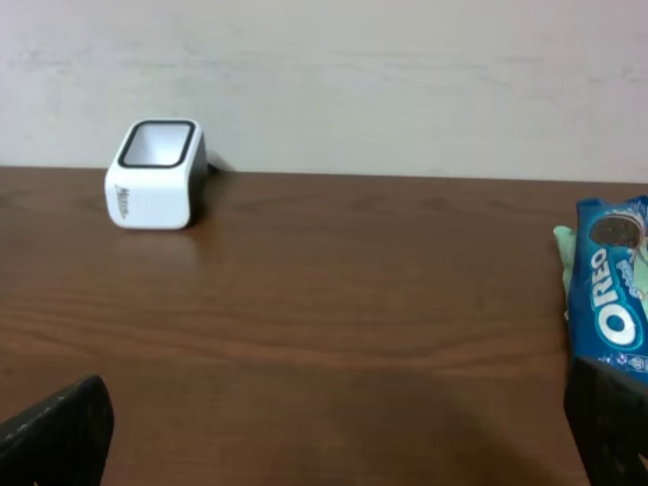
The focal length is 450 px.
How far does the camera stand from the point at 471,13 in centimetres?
49.8

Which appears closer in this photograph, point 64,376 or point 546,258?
point 64,376

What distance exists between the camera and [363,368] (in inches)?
12.62

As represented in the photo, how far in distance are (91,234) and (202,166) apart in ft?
0.479

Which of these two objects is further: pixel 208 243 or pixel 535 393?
pixel 208 243

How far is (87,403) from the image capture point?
0.087 meters

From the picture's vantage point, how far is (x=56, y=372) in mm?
316

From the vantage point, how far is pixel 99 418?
0.091 metres

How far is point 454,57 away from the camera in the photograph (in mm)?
524

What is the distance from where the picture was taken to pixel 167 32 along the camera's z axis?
1.692 feet

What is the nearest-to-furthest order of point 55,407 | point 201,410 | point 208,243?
1. point 55,407
2. point 201,410
3. point 208,243

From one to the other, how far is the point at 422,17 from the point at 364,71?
86 millimetres

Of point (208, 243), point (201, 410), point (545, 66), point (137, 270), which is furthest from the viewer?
point (545, 66)

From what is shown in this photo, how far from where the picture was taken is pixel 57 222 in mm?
503

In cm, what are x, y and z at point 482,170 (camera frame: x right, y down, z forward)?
(21.2, -9.7, 60.2)

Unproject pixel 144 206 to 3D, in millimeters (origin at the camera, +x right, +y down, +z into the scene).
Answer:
(-188, -38, 474)

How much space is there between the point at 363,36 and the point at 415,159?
0.556 ft

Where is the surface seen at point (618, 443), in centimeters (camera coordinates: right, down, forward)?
(5.1, 3.5, 7.8)

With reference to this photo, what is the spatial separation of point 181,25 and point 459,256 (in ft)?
1.308

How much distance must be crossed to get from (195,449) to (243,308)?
0.423ft

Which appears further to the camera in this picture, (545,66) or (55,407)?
(545,66)

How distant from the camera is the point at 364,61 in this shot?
529 mm

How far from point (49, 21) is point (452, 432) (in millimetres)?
594
